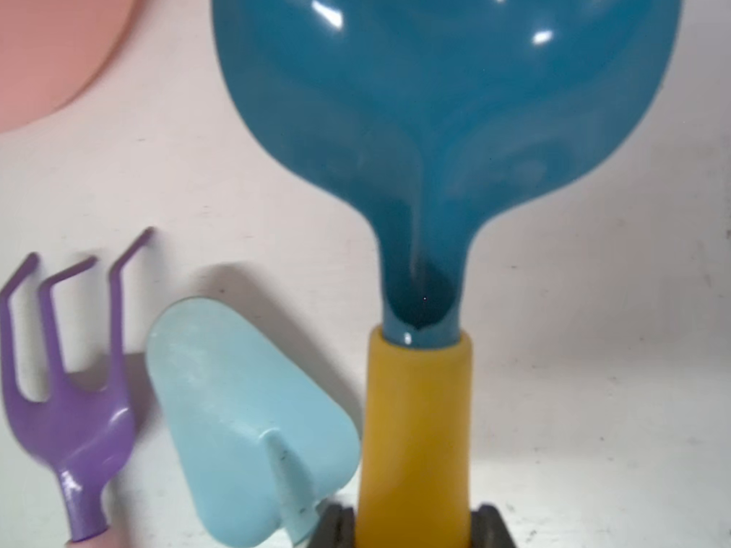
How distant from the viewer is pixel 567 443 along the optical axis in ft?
0.560

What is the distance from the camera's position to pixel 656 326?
163 mm

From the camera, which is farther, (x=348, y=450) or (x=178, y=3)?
(x=178, y=3)

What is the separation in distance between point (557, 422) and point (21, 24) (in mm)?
232

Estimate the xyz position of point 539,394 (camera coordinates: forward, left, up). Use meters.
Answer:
(0.174, -0.064, -0.040)

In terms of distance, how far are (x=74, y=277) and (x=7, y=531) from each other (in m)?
0.112

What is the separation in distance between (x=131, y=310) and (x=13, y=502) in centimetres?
10.1

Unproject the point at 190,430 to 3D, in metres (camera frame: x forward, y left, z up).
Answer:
(0.204, 0.069, -0.058)

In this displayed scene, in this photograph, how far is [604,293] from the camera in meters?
0.168

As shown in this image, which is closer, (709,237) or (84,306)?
(709,237)

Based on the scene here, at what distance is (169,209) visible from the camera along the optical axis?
219mm

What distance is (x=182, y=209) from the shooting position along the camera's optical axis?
21.7 centimetres

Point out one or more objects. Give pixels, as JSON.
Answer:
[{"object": "blue fork", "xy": [441, 71]}]

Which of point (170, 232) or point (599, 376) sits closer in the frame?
point (599, 376)

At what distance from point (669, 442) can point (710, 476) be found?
0.051 feet

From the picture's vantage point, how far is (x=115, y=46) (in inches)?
8.99

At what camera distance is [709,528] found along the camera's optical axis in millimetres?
157

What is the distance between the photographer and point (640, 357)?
0.164 metres
